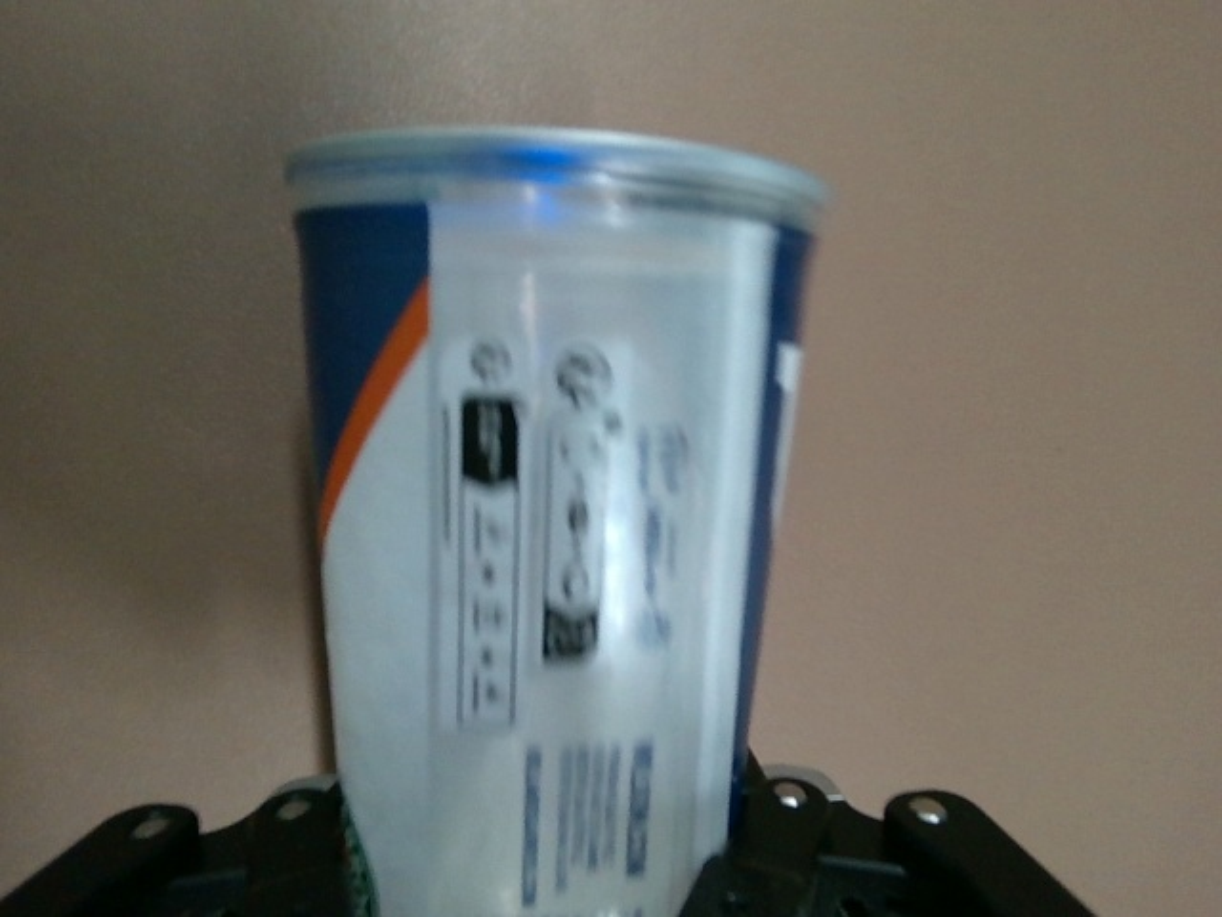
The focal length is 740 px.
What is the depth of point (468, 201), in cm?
8.5
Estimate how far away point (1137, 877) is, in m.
0.25
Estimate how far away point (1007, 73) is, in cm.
22.8
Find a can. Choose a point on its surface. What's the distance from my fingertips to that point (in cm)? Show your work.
Where the fingertips would meet: pixel (567, 730), depth ≈ 16.4 cm
Can: pixel (554, 314), depth ≈ 8.7 cm
Ahead = object depth - fingertip depth = 8.7 - 16.4 = -7.7 cm
Right of the fingertips ≈ 0.4 cm
Down from the fingertips ≈ -7.7 cm
Total distance = √(ahead² + right² + down²) = √((-7.7)² + 0.4² + (-7.7)²) = 10.9 cm
